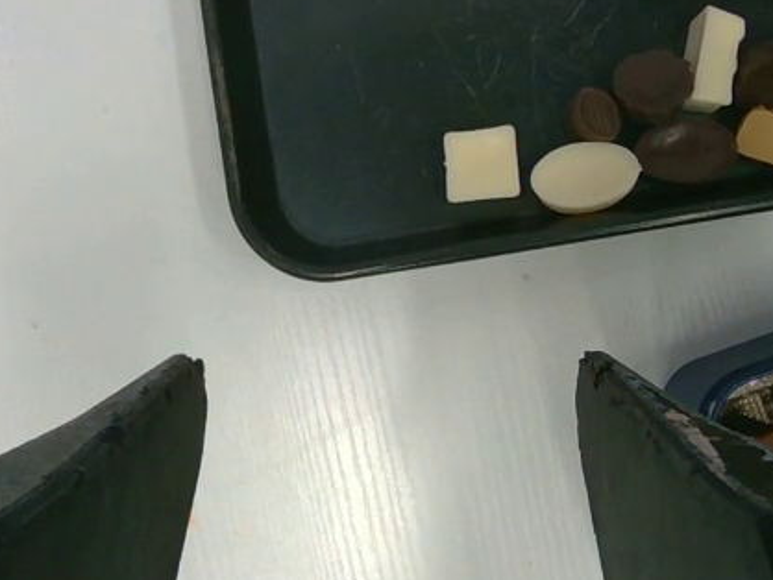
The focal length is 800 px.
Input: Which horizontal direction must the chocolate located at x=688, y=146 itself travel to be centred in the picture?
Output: left
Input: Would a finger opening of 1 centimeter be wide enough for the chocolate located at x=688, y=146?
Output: no
